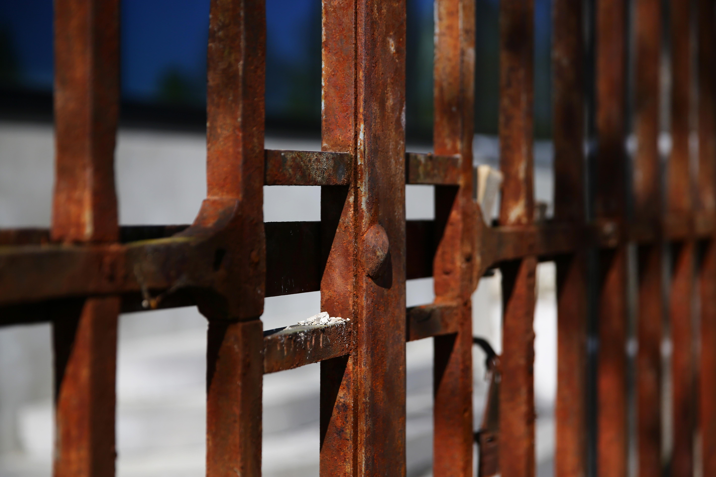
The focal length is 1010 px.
- Need the camera-distance difference: pixel 417,244 minus pixel 228,82. (in inches)
= 5.5
- Which would the camera see as farther away: pixel 442,395 or the white debris on bar?
= pixel 442,395
- how far away is the rusted metal bolt from the camera in this shot
(in inches)
= 19.2
- If you stretched a string from pixel 417,244 straight to the white debris on bar at 323,320, how long would it be, in inches?
= 4.1
